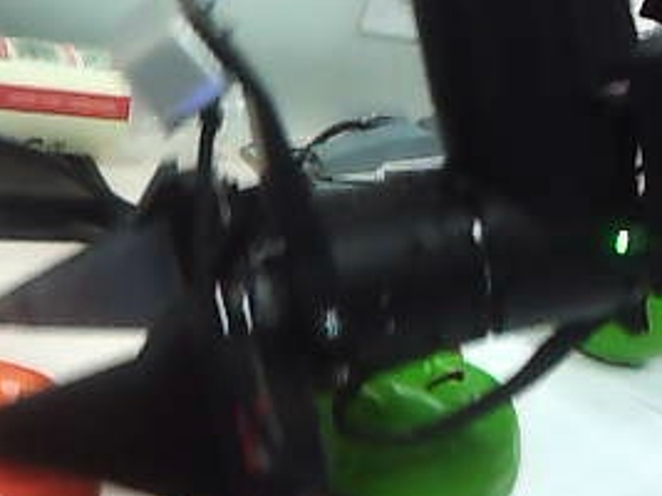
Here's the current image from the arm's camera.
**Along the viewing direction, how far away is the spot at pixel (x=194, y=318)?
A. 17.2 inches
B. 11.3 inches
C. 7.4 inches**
B

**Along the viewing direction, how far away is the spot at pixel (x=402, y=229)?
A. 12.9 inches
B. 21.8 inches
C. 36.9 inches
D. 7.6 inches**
A

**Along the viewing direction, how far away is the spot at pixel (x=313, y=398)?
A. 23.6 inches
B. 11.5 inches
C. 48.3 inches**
B

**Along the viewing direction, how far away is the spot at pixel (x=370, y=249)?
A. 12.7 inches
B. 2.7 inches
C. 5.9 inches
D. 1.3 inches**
A

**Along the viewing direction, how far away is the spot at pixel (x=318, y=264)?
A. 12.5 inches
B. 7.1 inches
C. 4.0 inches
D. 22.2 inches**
A

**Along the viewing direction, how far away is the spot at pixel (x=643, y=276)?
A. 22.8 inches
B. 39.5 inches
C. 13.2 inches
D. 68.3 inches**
C

